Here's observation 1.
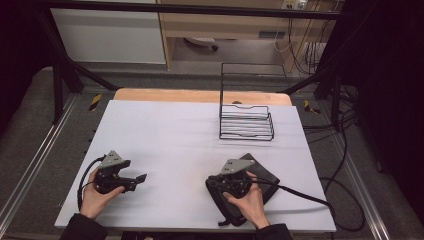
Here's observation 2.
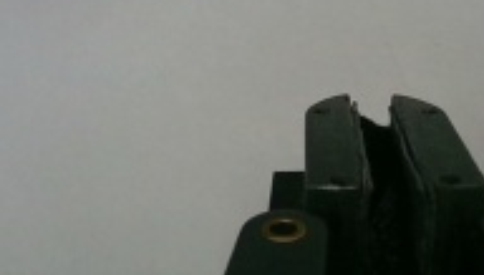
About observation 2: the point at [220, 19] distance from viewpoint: 20.8 centimeters
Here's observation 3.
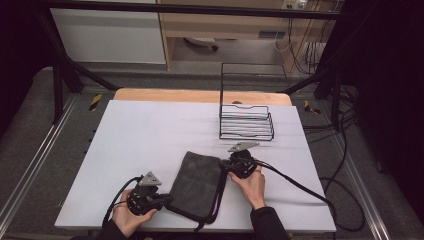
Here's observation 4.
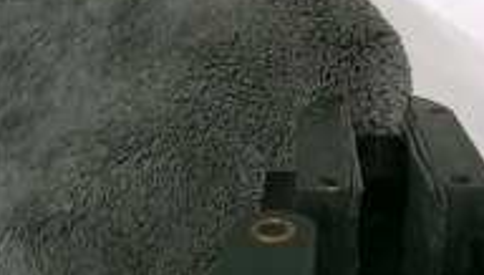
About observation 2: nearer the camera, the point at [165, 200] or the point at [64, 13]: the point at [165, 200]
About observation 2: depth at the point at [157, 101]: 19.2 centimeters
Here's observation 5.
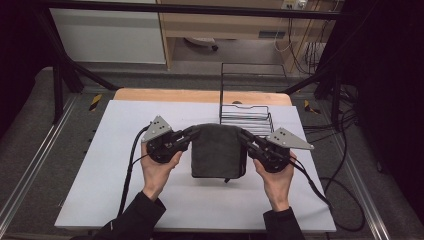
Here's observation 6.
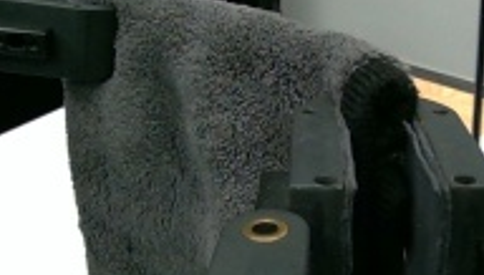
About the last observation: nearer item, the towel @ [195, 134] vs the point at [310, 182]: the point at [310, 182]
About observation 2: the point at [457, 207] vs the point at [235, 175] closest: the point at [457, 207]
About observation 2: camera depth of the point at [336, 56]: 18.8 centimeters
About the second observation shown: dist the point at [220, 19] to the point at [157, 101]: 4.2 centimeters
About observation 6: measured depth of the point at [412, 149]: 9.1 centimeters
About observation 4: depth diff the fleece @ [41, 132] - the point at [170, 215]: 3.2 centimeters
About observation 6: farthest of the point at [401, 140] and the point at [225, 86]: the point at [225, 86]
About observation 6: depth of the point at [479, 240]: 7.3 centimeters
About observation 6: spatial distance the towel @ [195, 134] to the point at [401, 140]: 6.4 centimeters
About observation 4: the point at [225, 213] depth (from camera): 12.2 centimeters
